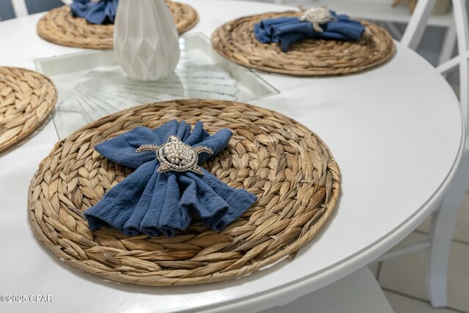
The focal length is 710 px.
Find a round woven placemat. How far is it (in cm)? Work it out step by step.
Location: (199, 249)
Edges: (30, 213), (338, 180)
Apparent size = sqrt((338 - 30)^2 + (213 - 180)^2) = 310 px
Real size ≈ 37.2 cm
Distance = focal length * real size / apparent size = 710 * 37.2 / 310 = 85.2 cm
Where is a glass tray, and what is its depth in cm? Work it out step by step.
Location: (118, 92)
Edges: (58, 90), (274, 88)
Apparent size = sqrt((274 - 58)^2 + (90 - 88)^2) = 216 px
Real size ≈ 35.3 cm
Distance = focal length * real size / apparent size = 710 * 35.3 / 216 = 116.0 cm
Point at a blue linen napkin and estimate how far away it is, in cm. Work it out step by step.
Location: (165, 189)
Edges: (85, 212), (253, 194)
Apparent size = sqrt((253 - 85)^2 + (212 - 194)^2) = 169 px
Real size ≈ 19.7 cm
Distance = focal length * real size / apparent size = 710 * 19.7 / 169 = 82.8 cm
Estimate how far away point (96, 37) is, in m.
1.328
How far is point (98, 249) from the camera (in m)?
0.781
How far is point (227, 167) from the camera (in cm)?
91.1
